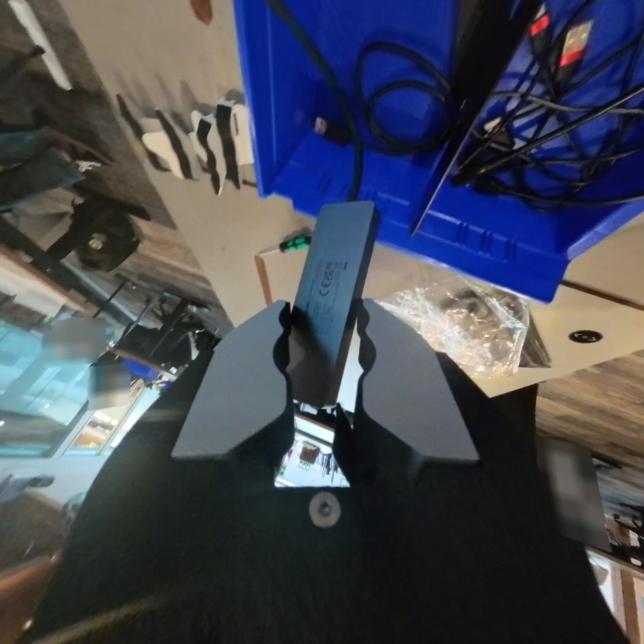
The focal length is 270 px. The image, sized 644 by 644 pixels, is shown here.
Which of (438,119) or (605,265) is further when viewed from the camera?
(605,265)

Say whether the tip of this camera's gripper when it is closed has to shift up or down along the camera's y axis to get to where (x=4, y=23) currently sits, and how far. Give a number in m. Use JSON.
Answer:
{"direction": "up", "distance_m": 1.155}

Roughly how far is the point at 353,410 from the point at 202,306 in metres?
2.380

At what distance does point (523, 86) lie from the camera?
7.94 inches

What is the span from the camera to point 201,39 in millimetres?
253

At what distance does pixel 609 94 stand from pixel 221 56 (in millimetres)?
320

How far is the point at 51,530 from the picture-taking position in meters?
3.527

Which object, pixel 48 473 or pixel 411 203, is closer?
pixel 411 203

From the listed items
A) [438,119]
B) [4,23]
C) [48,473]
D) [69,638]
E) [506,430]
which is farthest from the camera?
[48,473]

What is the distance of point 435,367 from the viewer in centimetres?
8.7

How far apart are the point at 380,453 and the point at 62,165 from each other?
6.749 feet

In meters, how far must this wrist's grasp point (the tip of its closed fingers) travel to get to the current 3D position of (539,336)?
0.436

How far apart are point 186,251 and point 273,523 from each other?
7.666 ft

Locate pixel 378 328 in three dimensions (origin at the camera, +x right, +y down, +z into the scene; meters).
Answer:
(0.022, 0.003, 0.106)

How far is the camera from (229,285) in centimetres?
67.4

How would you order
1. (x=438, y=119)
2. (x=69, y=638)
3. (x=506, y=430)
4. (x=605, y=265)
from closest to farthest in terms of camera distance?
(x=69, y=638)
(x=506, y=430)
(x=438, y=119)
(x=605, y=265)

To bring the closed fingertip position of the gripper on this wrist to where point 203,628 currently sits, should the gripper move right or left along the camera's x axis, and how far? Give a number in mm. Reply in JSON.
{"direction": "left", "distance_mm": 17}

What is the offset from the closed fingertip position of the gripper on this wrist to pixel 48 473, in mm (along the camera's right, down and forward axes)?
(-4260, 2375, 4069)

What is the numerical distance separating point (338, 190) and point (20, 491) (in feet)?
20.382

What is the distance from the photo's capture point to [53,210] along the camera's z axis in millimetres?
1848

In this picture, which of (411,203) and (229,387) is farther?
(411,203)

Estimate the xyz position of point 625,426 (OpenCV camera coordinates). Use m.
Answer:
(2.103, 0.725, 1.875)

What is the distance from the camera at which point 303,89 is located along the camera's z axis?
23.4 cm

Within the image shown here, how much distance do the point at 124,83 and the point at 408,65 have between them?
32.7cm

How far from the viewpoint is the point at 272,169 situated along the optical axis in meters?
0.245

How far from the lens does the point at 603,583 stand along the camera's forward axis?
3.264 metres

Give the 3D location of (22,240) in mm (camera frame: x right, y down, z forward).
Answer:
(-1367, -373, 1235)
